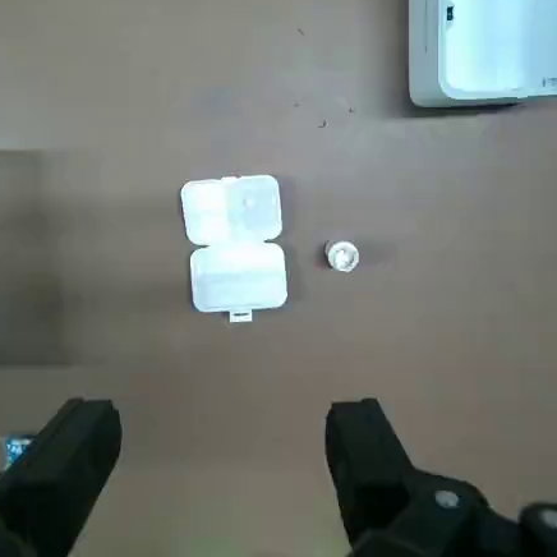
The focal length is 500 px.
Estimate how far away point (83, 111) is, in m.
0.56
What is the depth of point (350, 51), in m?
0.54
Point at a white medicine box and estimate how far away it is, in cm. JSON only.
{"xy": [233, 215], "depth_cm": 56.5}
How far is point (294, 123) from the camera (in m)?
0.56
